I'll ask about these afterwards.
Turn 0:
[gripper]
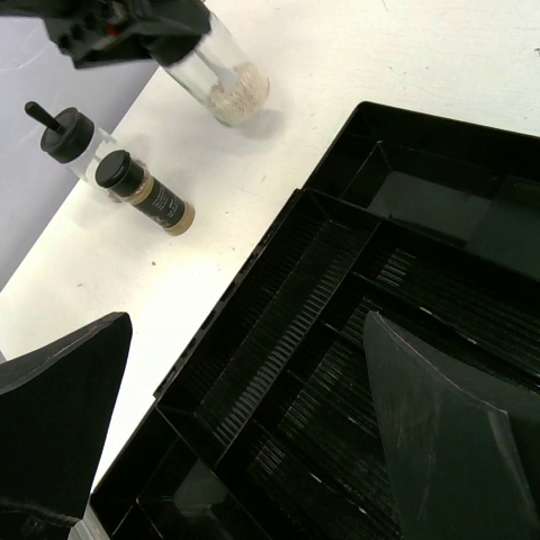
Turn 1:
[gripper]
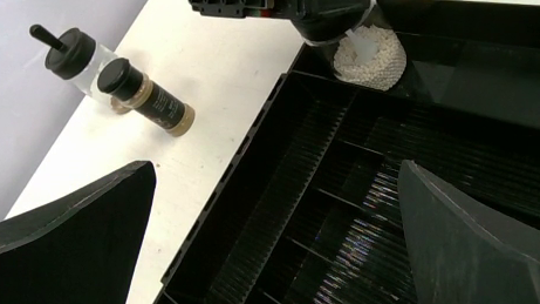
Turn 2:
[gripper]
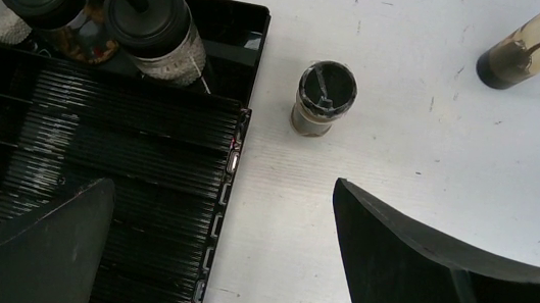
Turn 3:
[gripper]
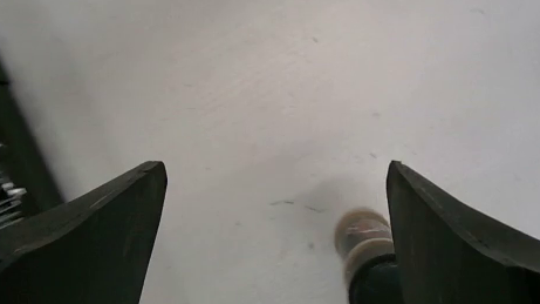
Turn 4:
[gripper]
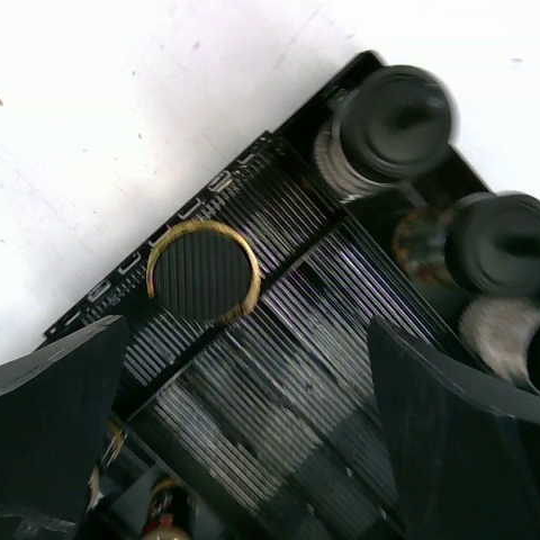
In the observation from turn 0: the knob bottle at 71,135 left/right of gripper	Left
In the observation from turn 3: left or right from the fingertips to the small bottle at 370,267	Right
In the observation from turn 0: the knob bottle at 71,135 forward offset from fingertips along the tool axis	34.0 cm
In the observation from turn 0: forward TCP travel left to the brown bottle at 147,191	25.5 cm
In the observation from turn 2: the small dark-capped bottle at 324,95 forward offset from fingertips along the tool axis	12.4 cm
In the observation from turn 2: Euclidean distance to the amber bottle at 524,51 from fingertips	31.2 cm
